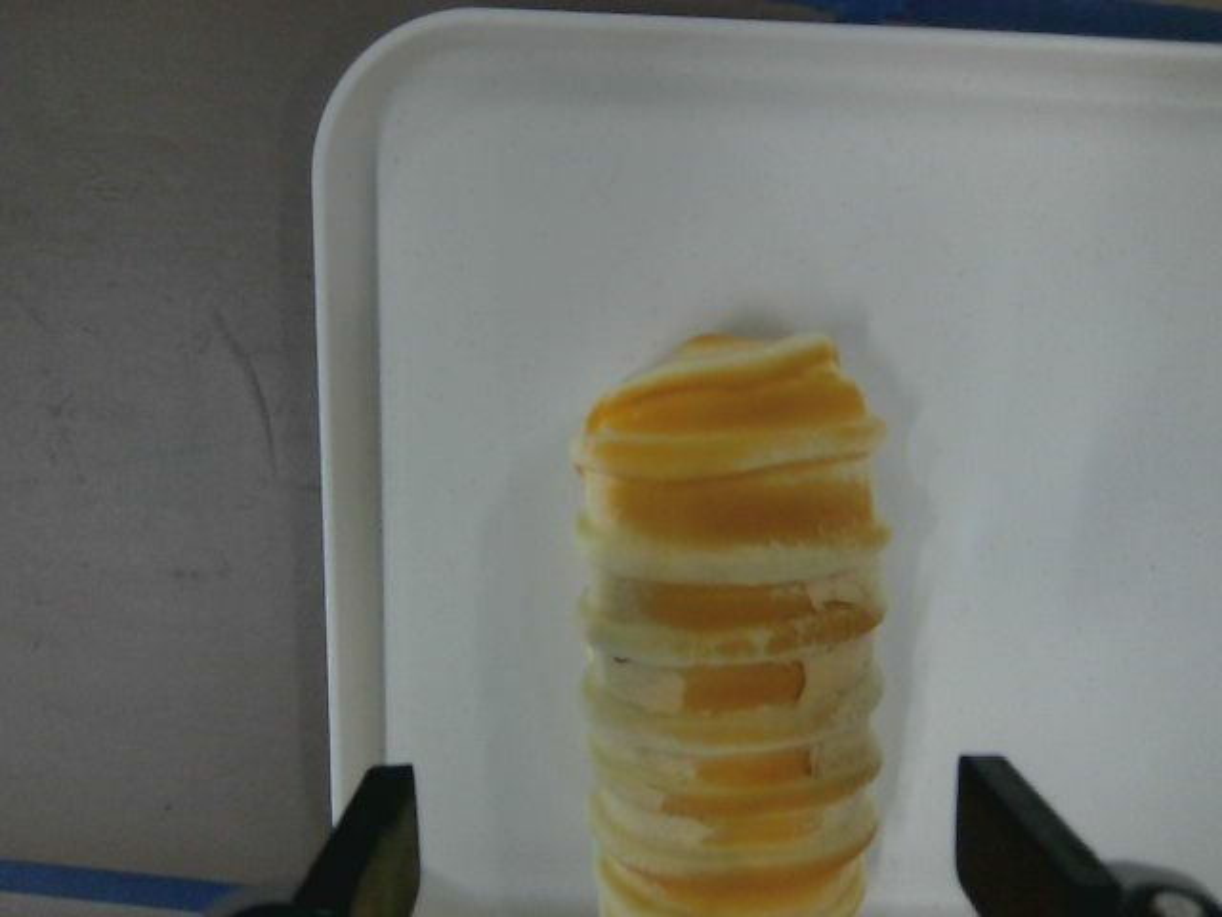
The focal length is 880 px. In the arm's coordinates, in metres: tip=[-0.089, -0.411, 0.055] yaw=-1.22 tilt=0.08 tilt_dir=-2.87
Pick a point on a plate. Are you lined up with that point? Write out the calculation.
Plate: pixel (558, 195)
Spot straight below the gripper: (676, 736)
Gap right in the picture ≈ -0.024 m
Gap up in the picture ≈ 0.110 m
Picture right, in the arm's axes = (cos(yaw), sin(yaw)) = (cos(-1.22), sin(-1.22)) = (0.344, -0.939)
Picture up, in the arm's axes = (-sin(yaw), cos(yaw)) = (0.939, 0.344)
Move = gap right * picture right + gap up * picture up = -0.024 * (0.344, -0.939) + 0.110 * (0.939, 0.344) = (0.095, 0.060) m
New position = tip + move = (-0.089, -0.411) + (0.095, 0.060) = (0.006, -0.351) m
Distance to move = sqrt(0.095^2 + 0.060^2) = 0.112 m
Lined up (within 0.02 m)? 0.112 >= 0.02, so no
